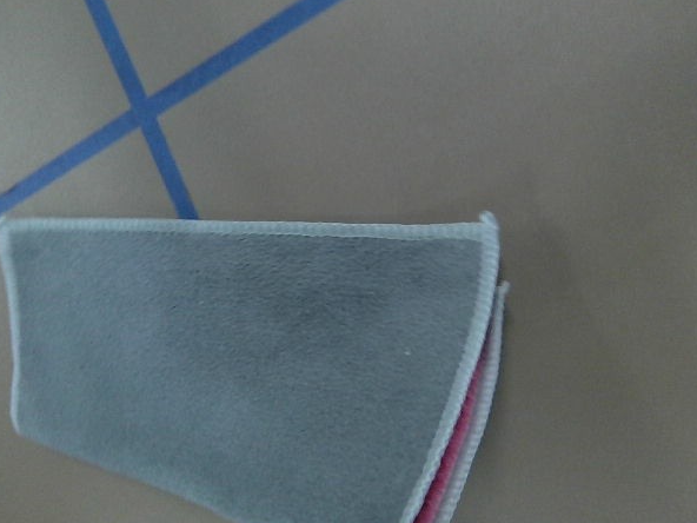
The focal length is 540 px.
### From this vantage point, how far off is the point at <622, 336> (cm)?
20.1

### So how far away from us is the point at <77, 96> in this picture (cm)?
27.0

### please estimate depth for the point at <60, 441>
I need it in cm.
28.6

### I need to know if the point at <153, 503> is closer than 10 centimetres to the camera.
No.

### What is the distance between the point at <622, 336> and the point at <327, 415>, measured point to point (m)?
0.118

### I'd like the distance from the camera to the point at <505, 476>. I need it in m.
0.217

